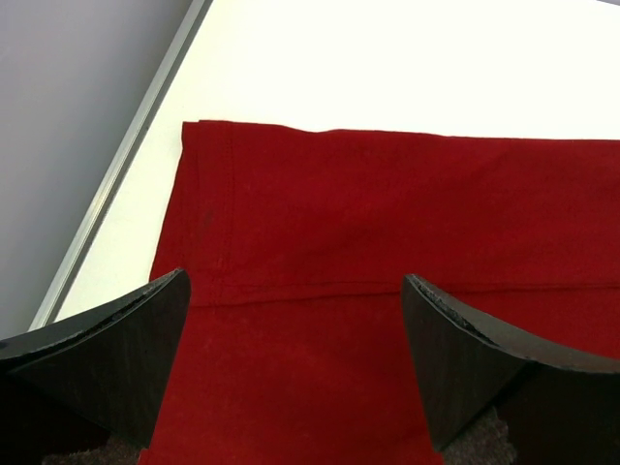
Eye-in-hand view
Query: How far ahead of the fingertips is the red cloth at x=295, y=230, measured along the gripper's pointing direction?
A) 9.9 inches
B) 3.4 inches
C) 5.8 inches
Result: B
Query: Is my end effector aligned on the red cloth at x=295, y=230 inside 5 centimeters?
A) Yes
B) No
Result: B
